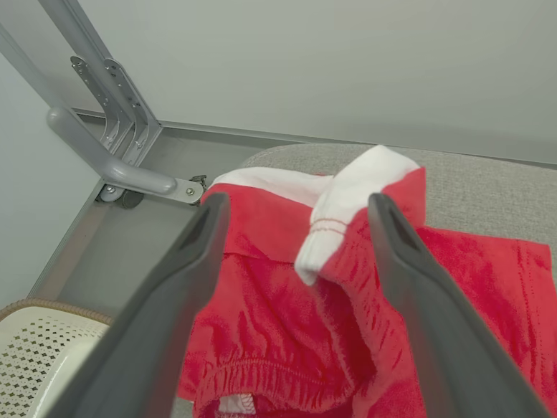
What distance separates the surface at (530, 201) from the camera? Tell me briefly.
Maybe 10 in.
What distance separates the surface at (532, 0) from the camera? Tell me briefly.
Maybe 14 in.
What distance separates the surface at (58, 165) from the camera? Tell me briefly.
Maybe 23 in.
